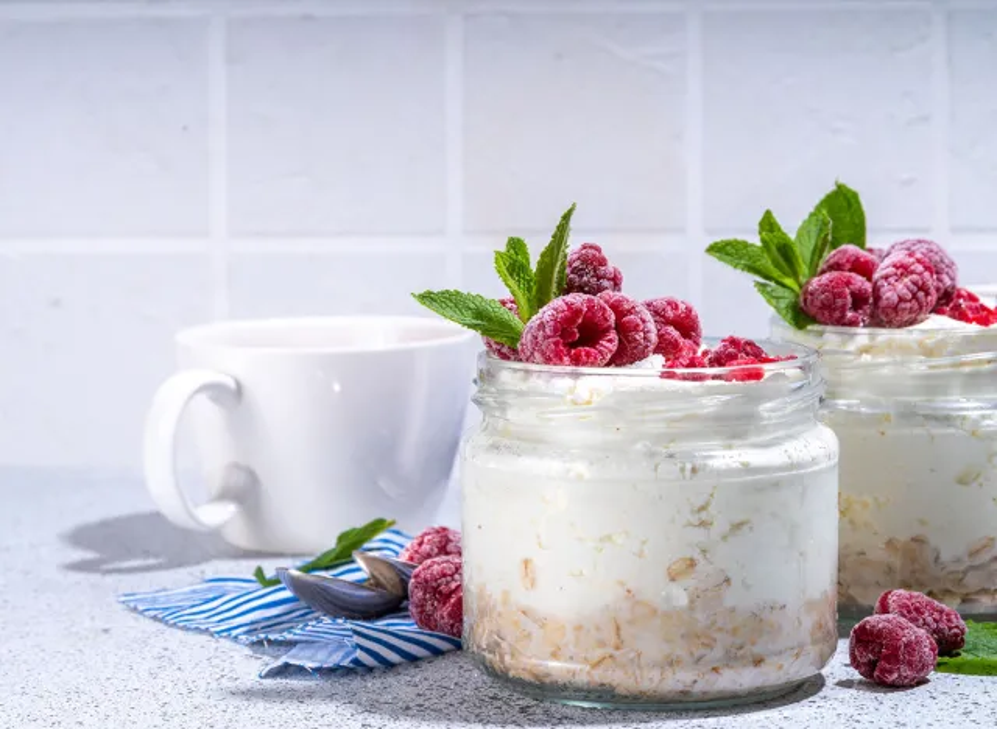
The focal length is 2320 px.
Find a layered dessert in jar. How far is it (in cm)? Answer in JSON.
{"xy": [642, 500], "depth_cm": 52.1}
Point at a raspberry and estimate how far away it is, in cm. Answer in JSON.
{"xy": [570, 334], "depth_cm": 52.9}
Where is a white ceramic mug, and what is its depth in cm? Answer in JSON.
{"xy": [310, 426], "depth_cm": 68.5}
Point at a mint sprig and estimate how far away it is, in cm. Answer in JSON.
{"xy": [517, 285], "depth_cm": 55.1}
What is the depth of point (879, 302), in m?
0.592
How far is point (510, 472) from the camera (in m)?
0.537
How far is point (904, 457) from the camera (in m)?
0.589
